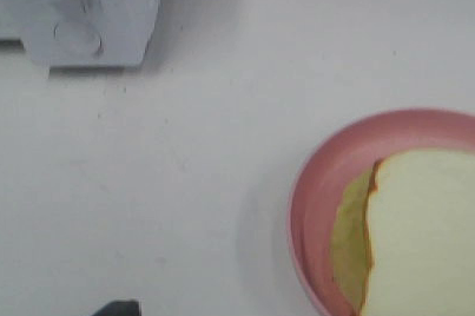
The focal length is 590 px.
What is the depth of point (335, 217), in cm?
41.6
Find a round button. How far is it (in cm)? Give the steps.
Pixel: (80, 39)
Opposite edges: (54, 36), (101, 39)
Size in pixels = √((101 − 54)² + (39 − 36)²) = 47 px
Real size ≈ 3.7 cm
Distance = focal length × real size ÷ size in pixels = 590 × 3.7 ÷ 47 = 46.4 cm
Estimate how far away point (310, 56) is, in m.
0.54
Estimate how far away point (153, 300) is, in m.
0.39
